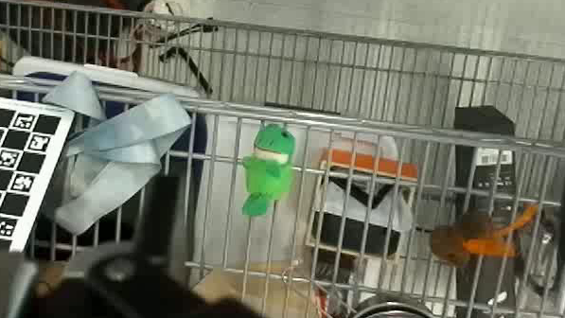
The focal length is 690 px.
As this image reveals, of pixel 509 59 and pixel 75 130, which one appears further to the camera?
pixel 509 59

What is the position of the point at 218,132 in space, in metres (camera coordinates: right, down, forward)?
(-0.059, -0.024, 0.629)

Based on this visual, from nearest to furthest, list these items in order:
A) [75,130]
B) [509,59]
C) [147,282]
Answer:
[147,282] < [75,130] < [509,59]

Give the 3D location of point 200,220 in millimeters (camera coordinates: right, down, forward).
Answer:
(-84, 62, 702)

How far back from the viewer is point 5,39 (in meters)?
1.255

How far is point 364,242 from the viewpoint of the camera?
1.014 metres

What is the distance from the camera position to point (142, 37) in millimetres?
1282

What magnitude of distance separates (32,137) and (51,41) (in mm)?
727

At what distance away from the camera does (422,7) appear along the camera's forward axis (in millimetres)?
1249

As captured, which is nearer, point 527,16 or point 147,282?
point 147,282

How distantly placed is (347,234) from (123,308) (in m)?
0.932

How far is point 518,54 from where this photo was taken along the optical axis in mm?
1224

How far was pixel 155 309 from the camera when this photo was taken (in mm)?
101

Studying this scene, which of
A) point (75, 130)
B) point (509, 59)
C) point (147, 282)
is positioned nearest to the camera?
point (147, 282)

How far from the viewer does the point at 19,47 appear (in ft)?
4.155

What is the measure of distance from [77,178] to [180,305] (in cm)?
54.9

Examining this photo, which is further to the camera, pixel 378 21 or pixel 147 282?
pixel 378 21

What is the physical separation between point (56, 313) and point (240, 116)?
0.498m

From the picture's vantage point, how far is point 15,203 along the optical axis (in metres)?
0.555

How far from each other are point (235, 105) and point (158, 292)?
1.683 feet

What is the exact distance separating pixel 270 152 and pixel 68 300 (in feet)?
1.558

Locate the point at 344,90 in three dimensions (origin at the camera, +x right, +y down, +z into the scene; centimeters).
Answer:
(11.3, -12.8, 128.6)

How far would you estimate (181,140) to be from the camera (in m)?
0.644
